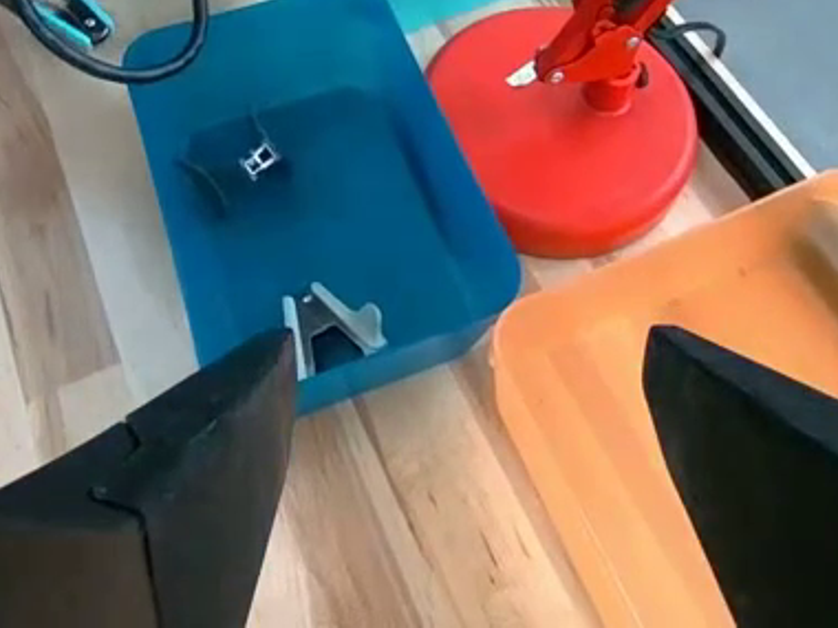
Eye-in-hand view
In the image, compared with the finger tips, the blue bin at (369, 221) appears higher.
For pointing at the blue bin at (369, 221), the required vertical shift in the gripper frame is down.
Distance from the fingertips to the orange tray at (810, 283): 294 millimeters.
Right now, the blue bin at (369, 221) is 256 millimeters from the gripper tips.
